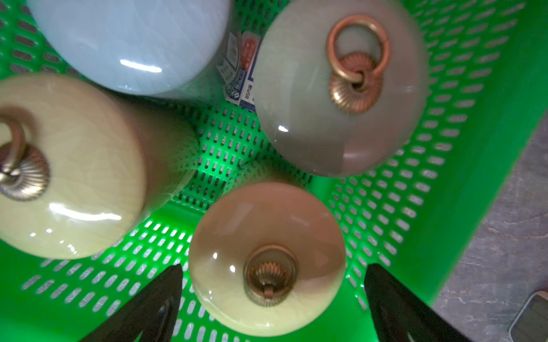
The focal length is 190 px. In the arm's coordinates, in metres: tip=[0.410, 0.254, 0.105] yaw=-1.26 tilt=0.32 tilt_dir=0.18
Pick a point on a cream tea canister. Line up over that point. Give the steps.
Cream tea canister: at (267, 257)
Spot straight below the gripper: (271, 277)
Offset right in the picture ~ -0.002 m
Offset up in the picture ~ 0.015 m
Picture right, in the arm's axes = (cos(yaw), sin(yaw)) = (cos(-1.26), sin(-1.26)) = (0.306, -0.952)
Picture up, in the arm's axes = (-sin(yaw), cos(yaw)) = (0.952, 0.306)
Move = offset right * picture right + offset up * picture up = -0.002 * (0.306, -0.952) + 0.015 * (0.952, 0.306) = (0.014, 0.006) m
New position = tip + move = (0.410, 0.254) + (0.014, 0.006) = (0.424, 0.260) m
Length of the move = sqrt(0.014**2 + 0.006**2) = 0.015 m
Lined up before moving (within 0.02 m)? 0.015 < 0.02, so yes
